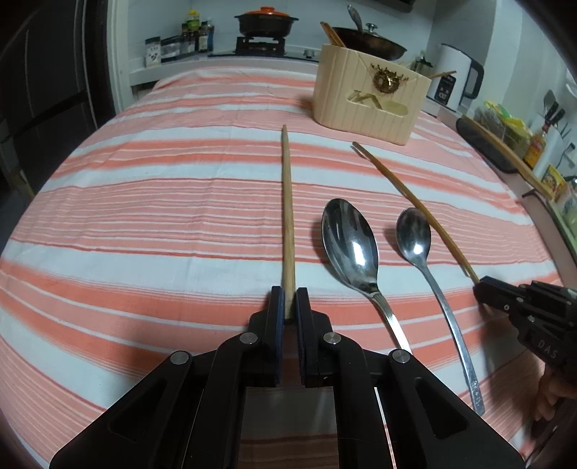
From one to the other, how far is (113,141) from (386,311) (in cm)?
37.4

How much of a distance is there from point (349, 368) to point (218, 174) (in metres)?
0.183

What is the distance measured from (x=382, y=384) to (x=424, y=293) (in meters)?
0.100

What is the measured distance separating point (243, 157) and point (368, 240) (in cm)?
14.7

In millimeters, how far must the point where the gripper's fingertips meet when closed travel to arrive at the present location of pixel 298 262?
24

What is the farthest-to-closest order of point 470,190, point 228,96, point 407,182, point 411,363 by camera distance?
1. point 228,96
2. point 470,190
3. point 407,182
4. point 411,363

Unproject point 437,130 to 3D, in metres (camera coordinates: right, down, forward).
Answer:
(0.393, -0.282, 0.431)

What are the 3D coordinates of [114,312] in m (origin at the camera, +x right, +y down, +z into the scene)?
(-0.106, 0.046, 0.101)

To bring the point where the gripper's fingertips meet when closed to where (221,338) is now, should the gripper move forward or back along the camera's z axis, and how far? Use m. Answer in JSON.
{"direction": "back", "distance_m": 0.024}

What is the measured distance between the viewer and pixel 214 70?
451mm

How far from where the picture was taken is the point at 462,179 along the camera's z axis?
0.897 ft

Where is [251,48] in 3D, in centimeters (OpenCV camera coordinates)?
(-12.8, -70.0, 59.1)

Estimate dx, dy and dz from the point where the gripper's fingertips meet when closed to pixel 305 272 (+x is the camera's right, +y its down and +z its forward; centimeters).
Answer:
(1.2, -1.3, 0.8)

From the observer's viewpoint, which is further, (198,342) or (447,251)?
(447,251)

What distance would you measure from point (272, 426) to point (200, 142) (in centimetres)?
26.4

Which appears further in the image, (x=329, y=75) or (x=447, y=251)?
(x=329, y=75)

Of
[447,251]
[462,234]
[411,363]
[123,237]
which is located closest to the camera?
[411,363]

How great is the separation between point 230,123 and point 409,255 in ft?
0.859

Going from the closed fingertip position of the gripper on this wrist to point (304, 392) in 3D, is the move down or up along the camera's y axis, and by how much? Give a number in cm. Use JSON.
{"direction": "down", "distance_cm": 4.3}

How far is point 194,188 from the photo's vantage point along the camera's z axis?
0.175 meters

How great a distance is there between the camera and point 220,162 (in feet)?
0.665

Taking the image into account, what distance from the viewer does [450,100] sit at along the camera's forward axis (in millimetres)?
493

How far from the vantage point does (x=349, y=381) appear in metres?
0.056

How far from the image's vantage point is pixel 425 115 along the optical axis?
20.10 inches

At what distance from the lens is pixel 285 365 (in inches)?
4.00

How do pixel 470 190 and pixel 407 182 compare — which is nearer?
pixel 407 182

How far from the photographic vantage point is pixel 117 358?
0.085 meters
